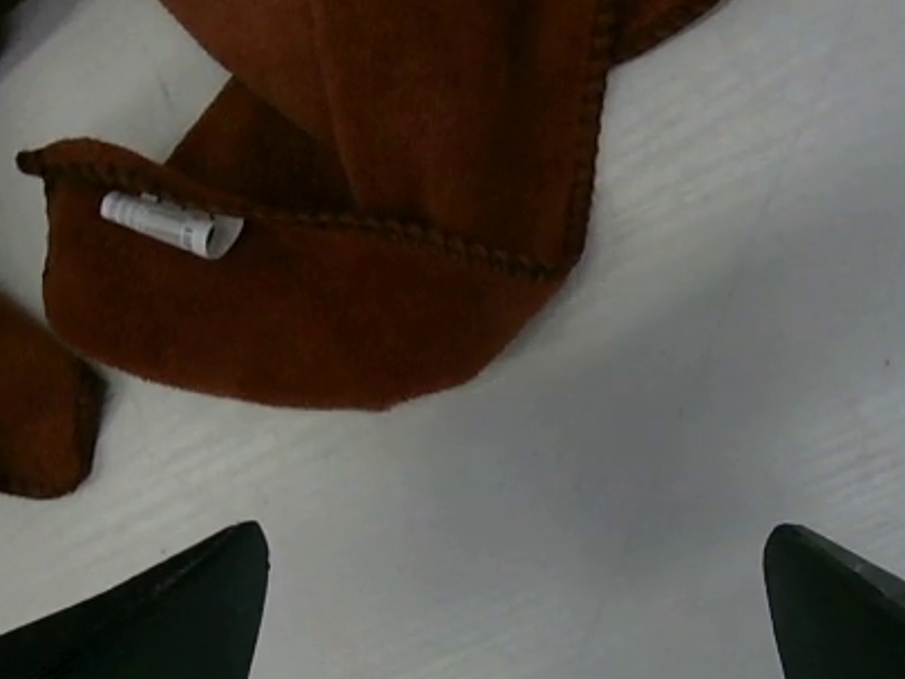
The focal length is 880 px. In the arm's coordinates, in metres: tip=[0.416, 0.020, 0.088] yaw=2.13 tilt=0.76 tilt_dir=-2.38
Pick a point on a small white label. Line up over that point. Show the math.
Small white label: at (199, 233)
Spot straight below the gripper: (572, 473)
Gap right in the image: about -0.075 m
Gap up in the image: about 0.056 m
Image right, in the arm's axes = (cos(yaw), sin(yaw)) = (cos(2.13), sin(2.13)) = (-0.531, 0.848)
Image up, in the arm's axes = (-sin(yaw), cos(yaw)) = (-0.848, -0.531)
Move = gap right * image right + gap up * image up = -0.075 * (-0.531, 0.848) + 0.056 * (-0.848, -0.531) = (-0.008, -0.093) m
Target = tip + move = (0.416, 0.020) + (-0.008, -0.093) = (0.408, -0.073) m
Distance to move = sqrt((-0.008)^2 + (-0.093)^2) = 0.093 m
Lined up already (within 0.02 m)? 0.093 >= 0.02, so no
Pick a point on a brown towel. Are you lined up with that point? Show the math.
Brown towel: at (423, 43)
Spot straight below the gripper: (572, 473)
Gap right in the image: about -0.028 m
Gap up in the image: about 0.094 m
Image right, in the arm's axes = (cos(yaw), sin(yaw)) = (cos(2.13), sin(2.13)) = (-0.531, 0.848)
Image up, in the arm's axes = (-sin(yaw), cos(yaw)) = (-0.848, -0.531)
Move = gap right * image right + gap up * image up = -0.028 * (-0.531, 0.848) + 0.094 * (-0.848, -0.531) = (-0.065, -0.074) m
Target = tip + move = (0.416, 0.020) + (-0.065, -0.074) = (0.351, -0.054) m
Distance to move = sqrt((-0.065)^2 + (-0.074)^2) = 0.098 m
Lined up (within 0.02 m)? 0.098 >= 0.02, so no
